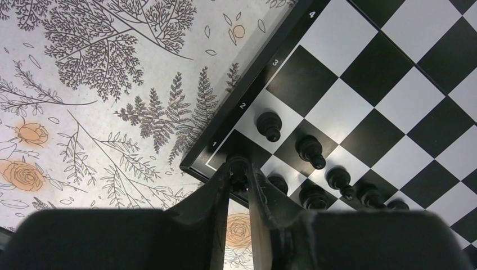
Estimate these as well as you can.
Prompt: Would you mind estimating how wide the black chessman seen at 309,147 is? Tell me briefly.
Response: I'd say 1.5 cm.

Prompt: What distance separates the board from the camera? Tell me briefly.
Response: 14.4 cm or so.

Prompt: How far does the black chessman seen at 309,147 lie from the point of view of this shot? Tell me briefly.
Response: The camera is 15.4 cm from the black chessman seen at 309,147.

